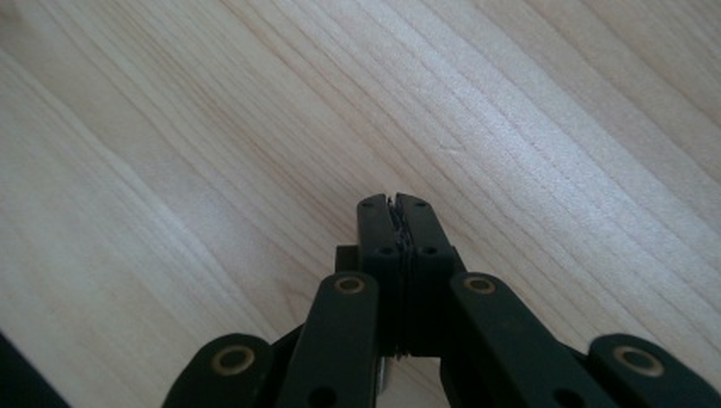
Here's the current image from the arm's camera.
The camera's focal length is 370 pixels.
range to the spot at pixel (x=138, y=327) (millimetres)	140
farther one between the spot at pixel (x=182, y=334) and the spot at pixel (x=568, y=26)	spot at pixel (x=182, y=334)
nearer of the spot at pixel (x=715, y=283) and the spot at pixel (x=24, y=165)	spot at pixel (x=715, y=283)
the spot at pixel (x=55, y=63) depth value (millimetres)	136
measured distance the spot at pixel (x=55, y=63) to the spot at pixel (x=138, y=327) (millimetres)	103
